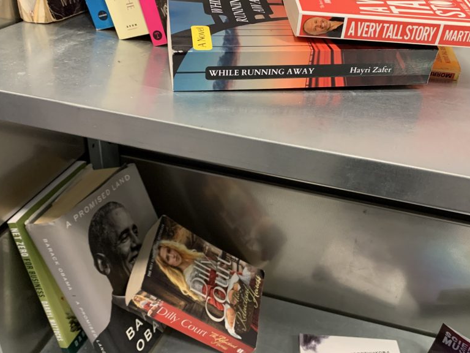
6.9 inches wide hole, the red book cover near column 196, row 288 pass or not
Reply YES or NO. YES.
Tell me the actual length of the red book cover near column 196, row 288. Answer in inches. 7.5 inches.
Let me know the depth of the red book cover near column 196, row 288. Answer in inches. 36.7 inches.
